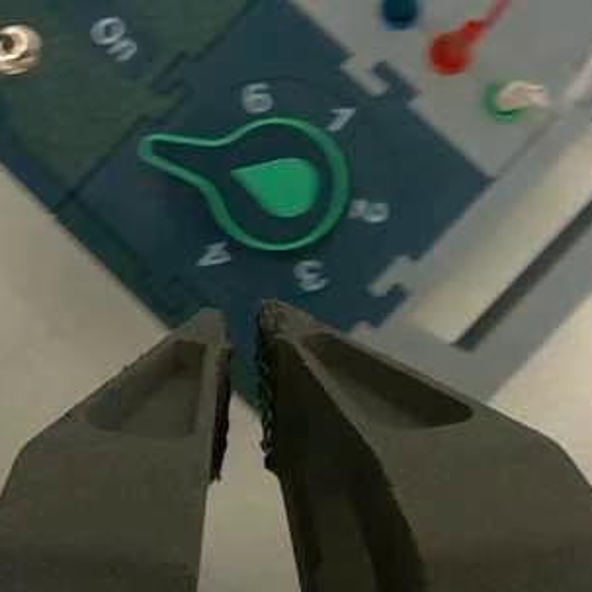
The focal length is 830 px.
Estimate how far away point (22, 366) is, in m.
0.37
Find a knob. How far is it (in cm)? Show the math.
Location: (258, 182)
Edge pixels: (244, 126), (244, 243)
Span in the image = 243 − 126 = 117 px
Physical span ≈ 3.7 cm
Distance = focal length × physical span / span in the image = 830 × 3.7 / 117 = 26.2 cm
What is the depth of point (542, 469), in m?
0.08
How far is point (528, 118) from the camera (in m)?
0.27
